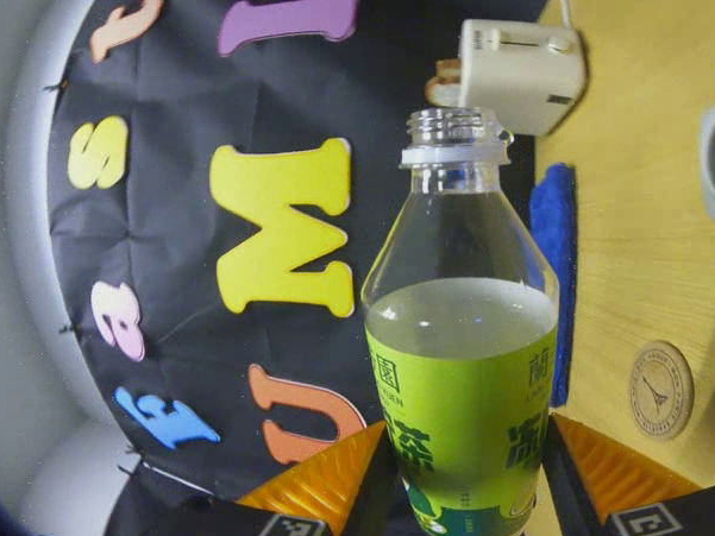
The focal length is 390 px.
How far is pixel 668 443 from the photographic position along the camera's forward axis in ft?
0.582

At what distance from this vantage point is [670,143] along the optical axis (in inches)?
7.82

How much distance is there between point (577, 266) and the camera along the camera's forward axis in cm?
38.7

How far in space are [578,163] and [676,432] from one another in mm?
359

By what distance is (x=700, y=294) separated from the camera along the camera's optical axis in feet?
0.556

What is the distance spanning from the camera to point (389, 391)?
0.110 m

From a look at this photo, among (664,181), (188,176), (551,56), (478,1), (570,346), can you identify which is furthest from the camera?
(188,176)

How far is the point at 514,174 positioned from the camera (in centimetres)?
57.6

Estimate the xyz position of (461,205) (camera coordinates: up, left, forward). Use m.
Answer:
(0.020, -0.028, 0.100)

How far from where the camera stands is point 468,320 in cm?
9.2

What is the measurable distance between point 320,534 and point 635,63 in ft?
1.359

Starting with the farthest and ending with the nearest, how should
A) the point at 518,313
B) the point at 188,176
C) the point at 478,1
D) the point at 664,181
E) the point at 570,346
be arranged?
1. the point at 188,176
2. the point at 478,1
3. the point at 570,346
4. the point at 664,181
5. the point at 518,313

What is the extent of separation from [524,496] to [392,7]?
810 mm

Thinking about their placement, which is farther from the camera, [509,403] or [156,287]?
[156,287]

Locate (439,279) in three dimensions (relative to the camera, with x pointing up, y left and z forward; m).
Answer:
(-0.004, -0.021, 0.097)

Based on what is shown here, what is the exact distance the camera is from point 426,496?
0.114 metres

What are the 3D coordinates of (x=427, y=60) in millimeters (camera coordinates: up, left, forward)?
(426, -100, 584)

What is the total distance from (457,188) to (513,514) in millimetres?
138

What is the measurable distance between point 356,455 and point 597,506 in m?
0.080

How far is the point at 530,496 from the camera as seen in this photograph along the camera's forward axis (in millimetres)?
113

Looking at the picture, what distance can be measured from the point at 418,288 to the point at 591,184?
365mm

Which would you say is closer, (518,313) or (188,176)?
(518,313)
